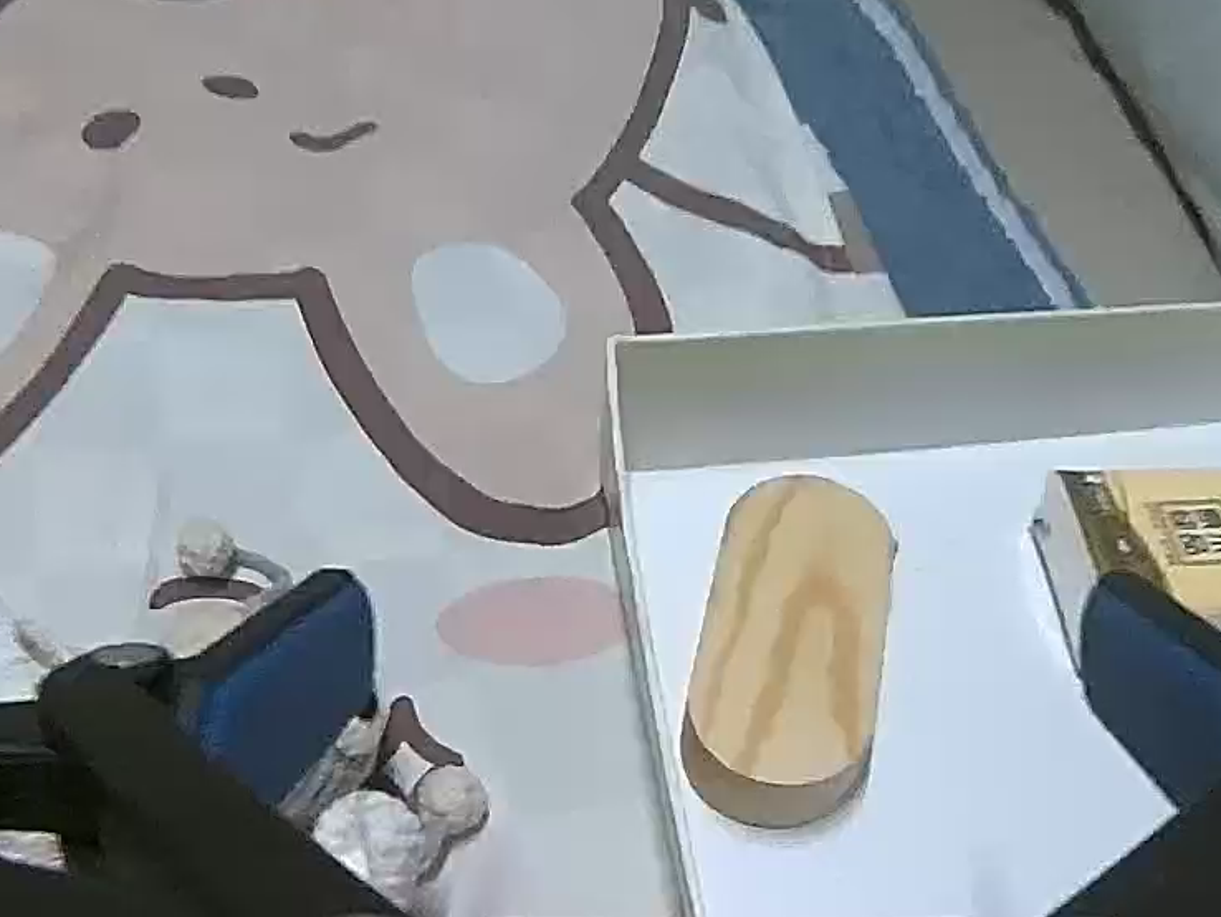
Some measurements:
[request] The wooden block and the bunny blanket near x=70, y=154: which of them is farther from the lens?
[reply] The bunny blanket, it's more distant.
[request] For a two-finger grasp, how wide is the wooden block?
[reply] I'd say 1.7 in.
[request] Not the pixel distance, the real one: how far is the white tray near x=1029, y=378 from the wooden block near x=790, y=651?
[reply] Roughly 4.8 in in a straight line.
